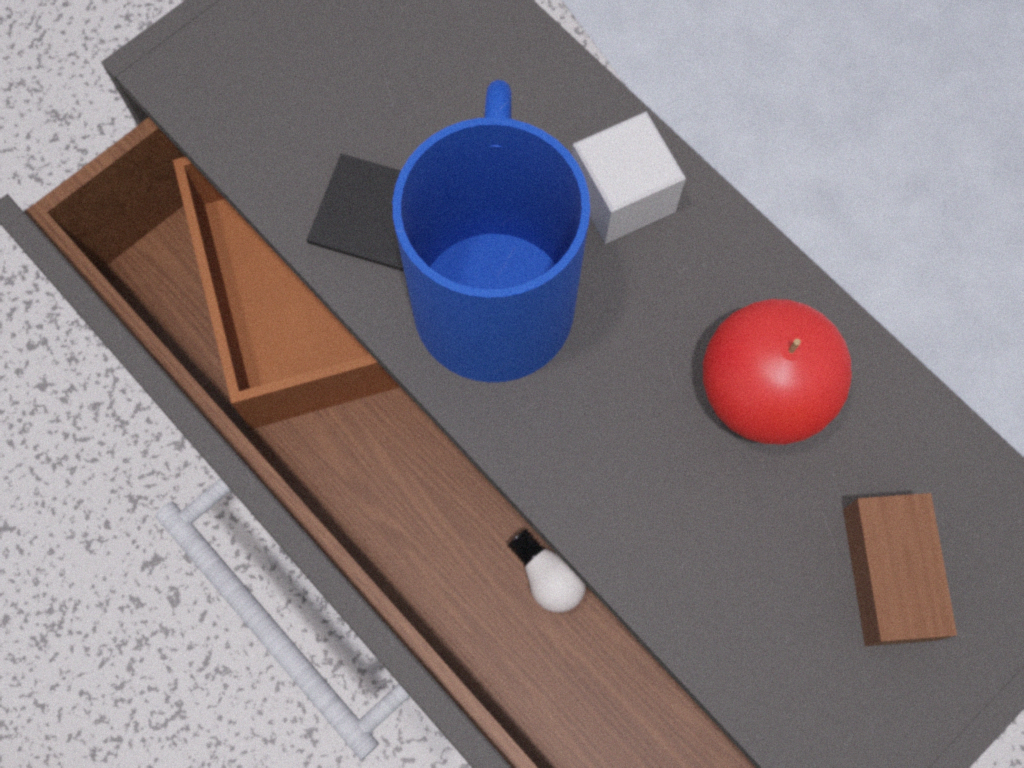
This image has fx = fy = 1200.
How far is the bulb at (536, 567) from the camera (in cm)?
59.3
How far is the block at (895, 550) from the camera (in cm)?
47.0
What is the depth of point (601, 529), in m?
0.507
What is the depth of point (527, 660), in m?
0.595
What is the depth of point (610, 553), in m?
0.504
